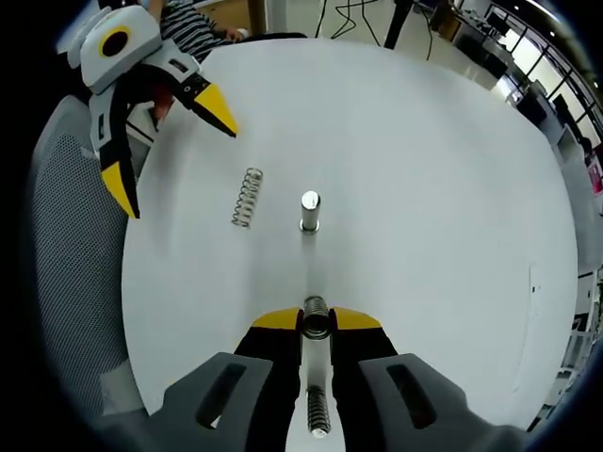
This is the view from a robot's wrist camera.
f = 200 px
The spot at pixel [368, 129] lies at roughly 20.2 centimeters from the camera.
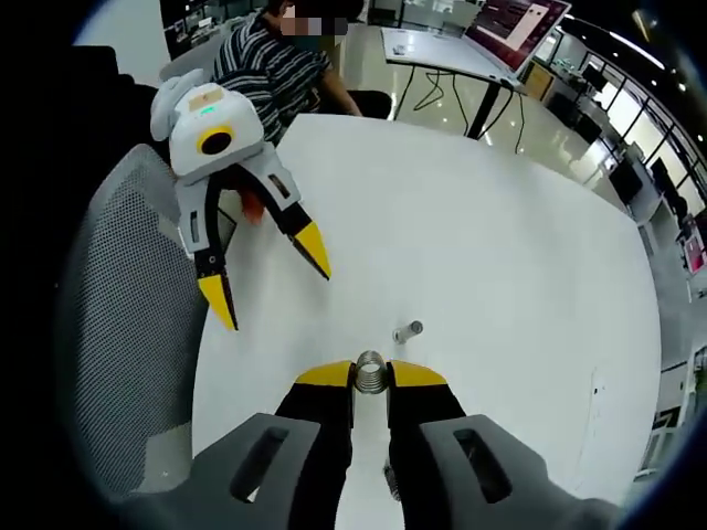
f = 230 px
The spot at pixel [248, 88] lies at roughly 38.1 centimeters from the camera.
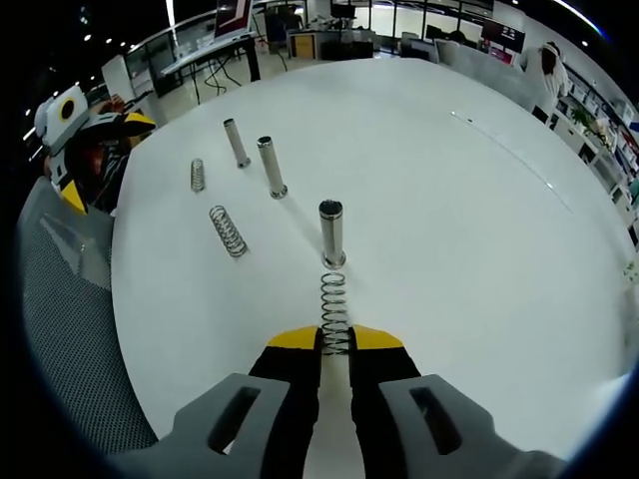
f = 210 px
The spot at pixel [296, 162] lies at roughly 21.7 centimeters from the camera.
